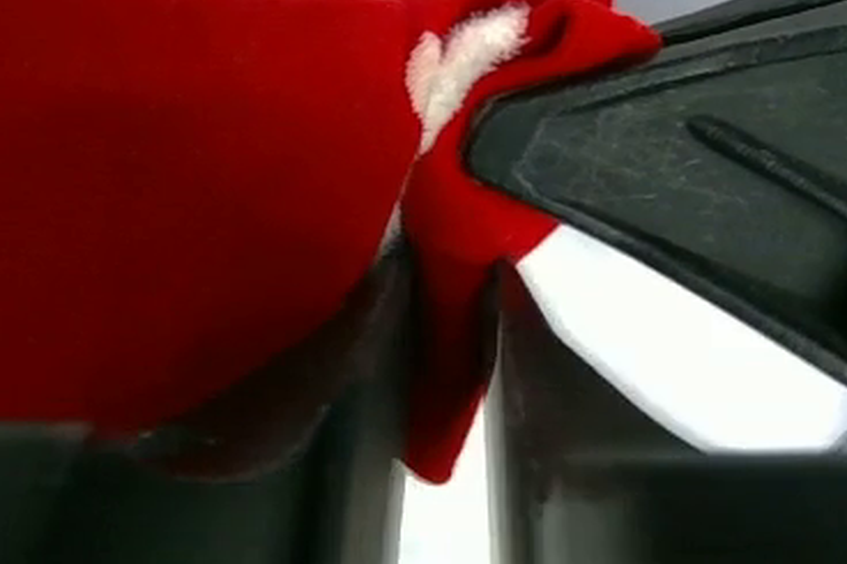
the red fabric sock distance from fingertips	6.5 cm
